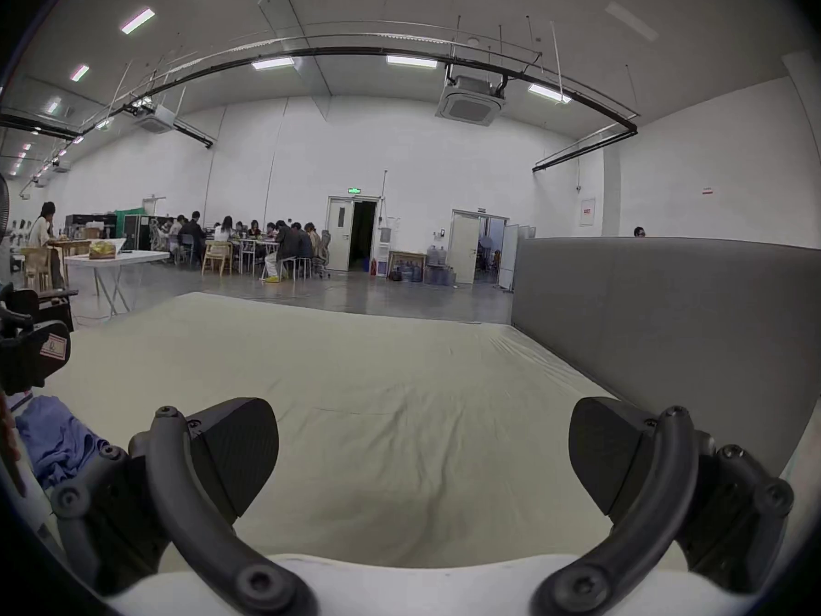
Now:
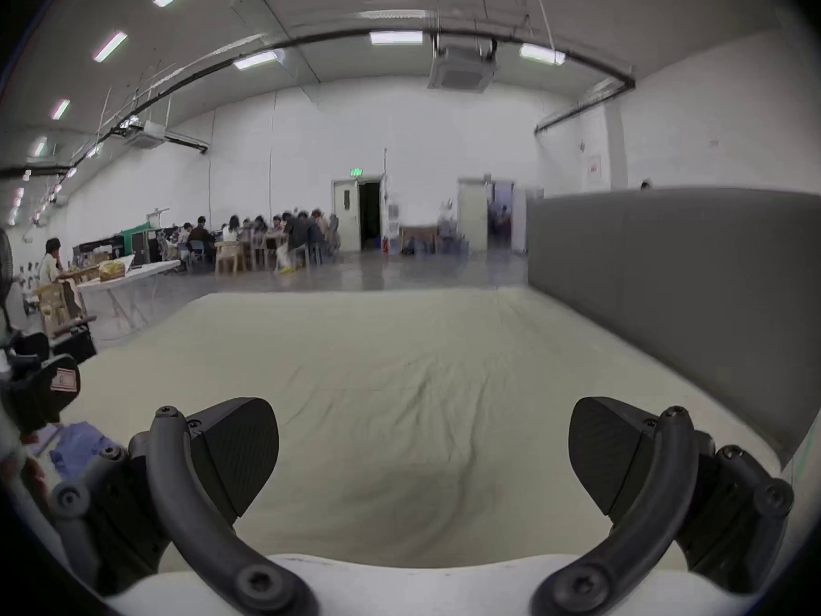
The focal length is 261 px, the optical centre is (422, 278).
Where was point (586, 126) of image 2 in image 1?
[584, 168]
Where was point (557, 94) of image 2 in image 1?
[559, 135]
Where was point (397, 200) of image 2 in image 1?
[391, 224]
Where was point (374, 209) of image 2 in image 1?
[367, 230]
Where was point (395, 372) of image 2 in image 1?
[372, 396]
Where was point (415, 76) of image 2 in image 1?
[424, 102]
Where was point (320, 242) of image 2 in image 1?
[309, 256]
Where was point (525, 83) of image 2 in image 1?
[529, 122]
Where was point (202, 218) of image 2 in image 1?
[197, 213]
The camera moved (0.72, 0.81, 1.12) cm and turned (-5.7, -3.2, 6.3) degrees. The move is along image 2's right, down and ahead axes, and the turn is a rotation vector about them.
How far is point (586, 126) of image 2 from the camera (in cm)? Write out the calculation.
In image 1: (584, 168)
Lens distortion: too large to triangulate
Depth by eye ≈ 644.8 cm
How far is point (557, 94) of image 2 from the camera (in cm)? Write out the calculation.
In image 1: (559, 135)
Lens distortion: too large to triangulate
Depth by eye ≈ 658.1 cm
